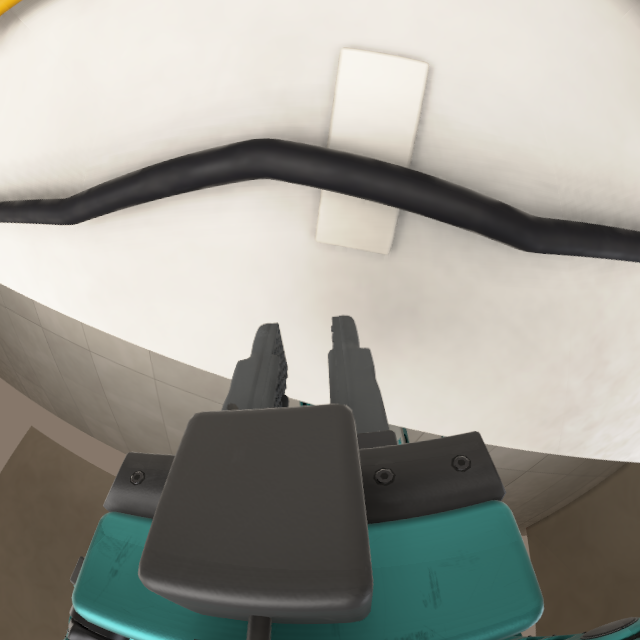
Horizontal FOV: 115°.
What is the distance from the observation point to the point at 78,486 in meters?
2.83

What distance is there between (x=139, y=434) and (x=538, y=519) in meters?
3.93

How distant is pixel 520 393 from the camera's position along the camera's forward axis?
9.90 inches

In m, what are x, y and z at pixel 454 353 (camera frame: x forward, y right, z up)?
(0.235, 0.106, -0.026)

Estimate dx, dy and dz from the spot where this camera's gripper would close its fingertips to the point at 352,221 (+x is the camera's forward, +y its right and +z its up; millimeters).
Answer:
(25, 25, 70)

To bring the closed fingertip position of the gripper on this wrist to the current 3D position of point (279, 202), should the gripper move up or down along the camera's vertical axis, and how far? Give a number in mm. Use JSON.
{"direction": "up", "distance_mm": 84}

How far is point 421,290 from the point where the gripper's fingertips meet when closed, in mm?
95

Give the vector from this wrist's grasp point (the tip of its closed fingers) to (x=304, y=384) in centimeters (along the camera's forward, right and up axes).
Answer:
(12.2, -0.8, -4.6)

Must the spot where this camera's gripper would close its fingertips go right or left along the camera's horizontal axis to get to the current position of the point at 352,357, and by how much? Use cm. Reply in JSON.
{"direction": "right", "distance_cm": 1.8}

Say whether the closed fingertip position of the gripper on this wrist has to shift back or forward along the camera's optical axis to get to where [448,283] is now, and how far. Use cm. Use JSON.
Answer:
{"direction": "forward", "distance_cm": 4.4}

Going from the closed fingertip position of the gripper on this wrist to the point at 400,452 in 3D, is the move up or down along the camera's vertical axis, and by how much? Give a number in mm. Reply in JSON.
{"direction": "down", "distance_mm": 19}

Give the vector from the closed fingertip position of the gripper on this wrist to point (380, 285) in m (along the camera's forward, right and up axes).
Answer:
(0.053, 0.046, 0.035)

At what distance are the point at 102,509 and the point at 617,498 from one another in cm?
540.0

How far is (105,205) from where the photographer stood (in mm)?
162

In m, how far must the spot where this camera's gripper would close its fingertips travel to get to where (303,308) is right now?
0.08

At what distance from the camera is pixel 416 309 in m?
0.22

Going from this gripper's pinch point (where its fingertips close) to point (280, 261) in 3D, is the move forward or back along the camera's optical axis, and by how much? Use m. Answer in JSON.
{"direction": "forward", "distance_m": 0.053}

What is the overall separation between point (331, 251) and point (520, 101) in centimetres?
15.3

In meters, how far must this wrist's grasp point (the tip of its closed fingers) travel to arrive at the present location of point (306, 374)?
0.12

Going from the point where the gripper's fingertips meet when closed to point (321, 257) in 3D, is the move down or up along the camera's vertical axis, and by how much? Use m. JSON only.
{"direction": "up", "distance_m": 0.052}
